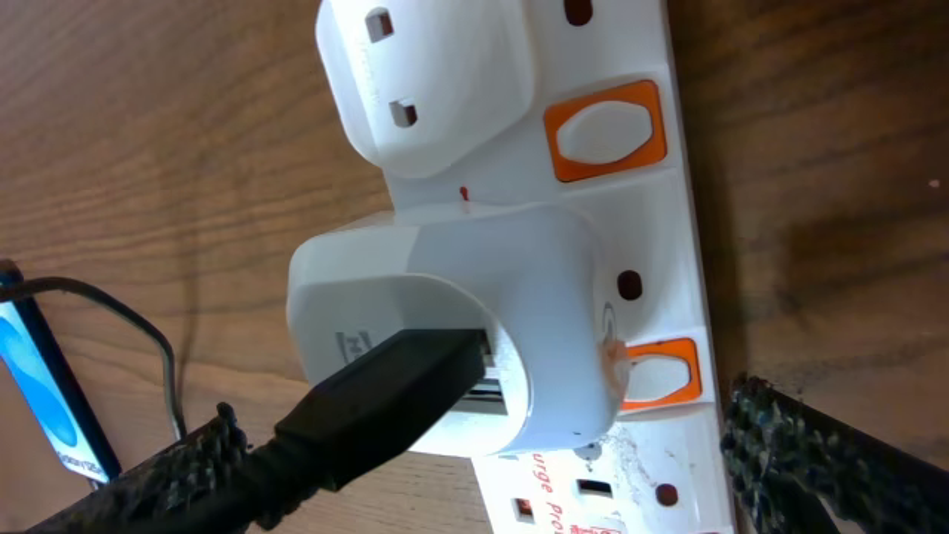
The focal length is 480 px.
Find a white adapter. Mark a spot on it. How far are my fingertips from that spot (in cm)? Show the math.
Where the fingertips would meet: at (469, 441), depth ≈ 9.5 cm
White adapter: at (506, 95), depth ≈ 9.2 cm
Ahead = object depth - fingertip depth = 9.2 - 9.5 = -0.3 cm
Right of the fingertips ≈ 0.7 cm
Down from the fingertips ≈ -6.7 cm
Distance = sqrt(ahead^2 + right^2 + down^2) = sqrt((-0.3)^2 + 0.7^2 + (-6.7)^2) = 6.7 cm
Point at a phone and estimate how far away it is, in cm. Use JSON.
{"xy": [31, 353], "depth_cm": 30.8}
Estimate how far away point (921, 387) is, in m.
0.104
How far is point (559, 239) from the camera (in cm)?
7.7
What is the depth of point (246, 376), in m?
0.220
